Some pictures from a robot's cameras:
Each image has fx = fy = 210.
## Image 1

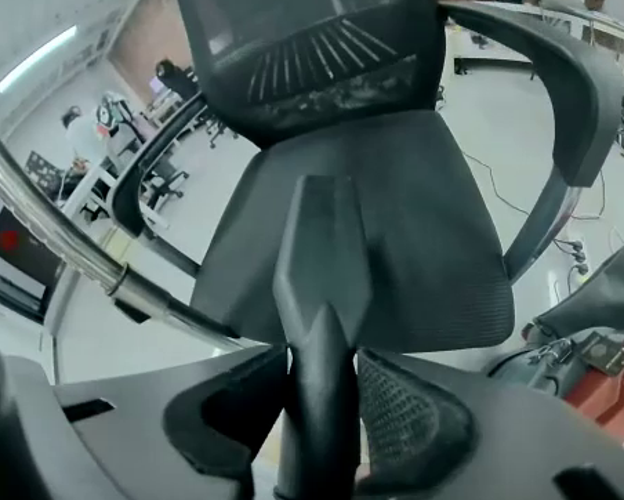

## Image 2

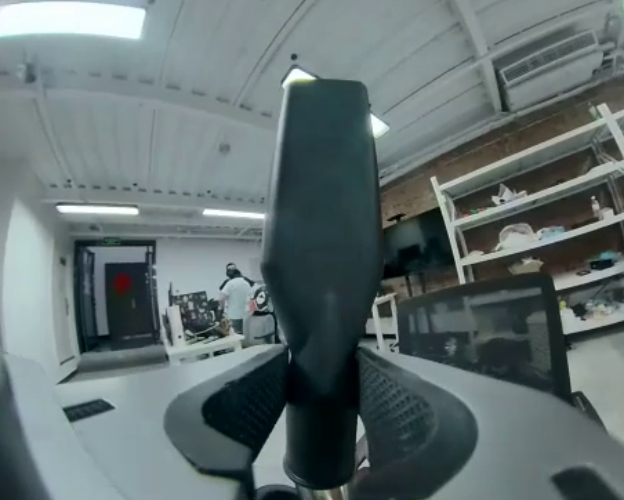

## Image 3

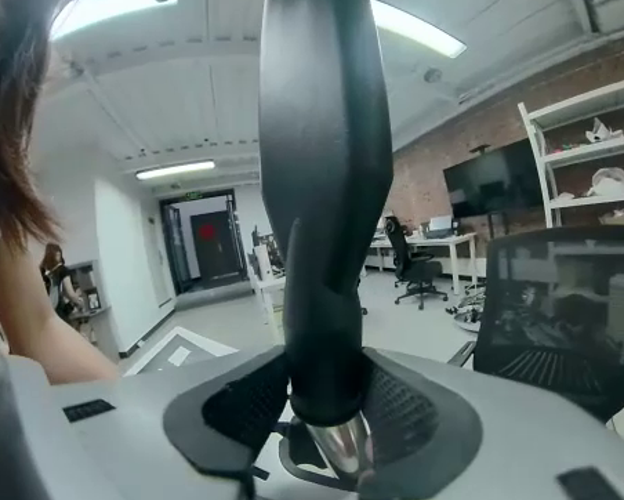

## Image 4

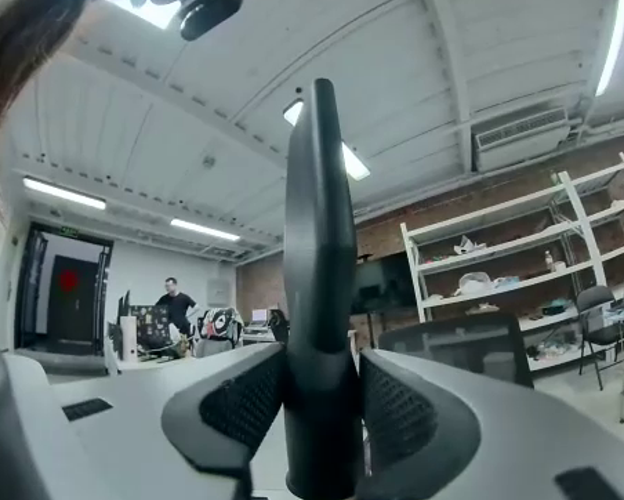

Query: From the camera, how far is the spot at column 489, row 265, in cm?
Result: 227.5 cm
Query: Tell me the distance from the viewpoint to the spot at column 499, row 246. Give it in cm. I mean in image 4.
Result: 179.8 cm
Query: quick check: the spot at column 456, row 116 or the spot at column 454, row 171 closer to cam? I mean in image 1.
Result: the spot at column 454, row 171
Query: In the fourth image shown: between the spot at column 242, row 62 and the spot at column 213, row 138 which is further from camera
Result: the spot at column 213, row 138
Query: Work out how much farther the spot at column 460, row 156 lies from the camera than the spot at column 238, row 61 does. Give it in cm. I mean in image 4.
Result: 126.8 cm
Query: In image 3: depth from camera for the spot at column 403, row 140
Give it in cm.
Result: 359.4 cm
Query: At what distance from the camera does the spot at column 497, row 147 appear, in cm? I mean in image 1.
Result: 79.1 cm
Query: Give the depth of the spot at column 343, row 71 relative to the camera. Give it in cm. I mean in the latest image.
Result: 151.3 cm
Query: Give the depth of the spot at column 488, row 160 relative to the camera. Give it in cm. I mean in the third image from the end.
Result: 214.9 cm
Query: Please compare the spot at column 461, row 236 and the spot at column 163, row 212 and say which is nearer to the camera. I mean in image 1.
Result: the spot at column 461, row 236
